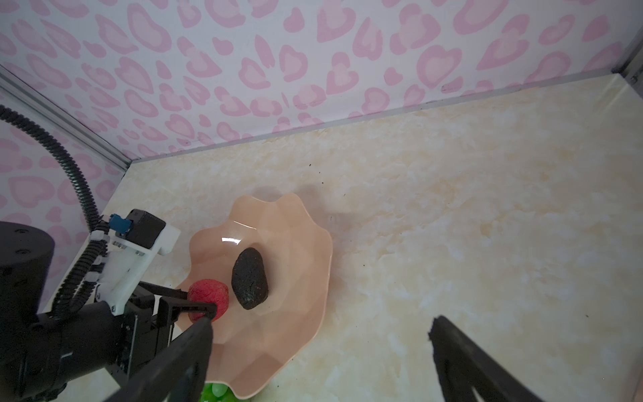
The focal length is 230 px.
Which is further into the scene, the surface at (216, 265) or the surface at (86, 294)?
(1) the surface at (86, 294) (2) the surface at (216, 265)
(2)
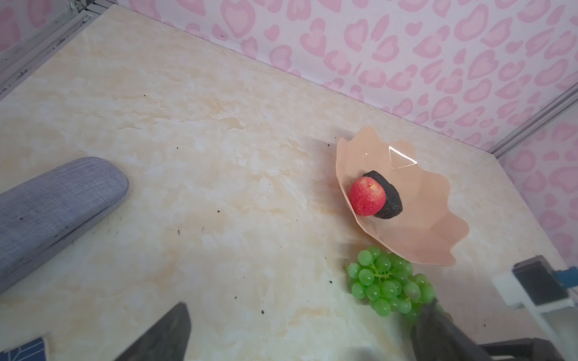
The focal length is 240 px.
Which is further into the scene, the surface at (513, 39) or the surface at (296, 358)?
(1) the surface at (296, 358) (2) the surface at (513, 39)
(2)
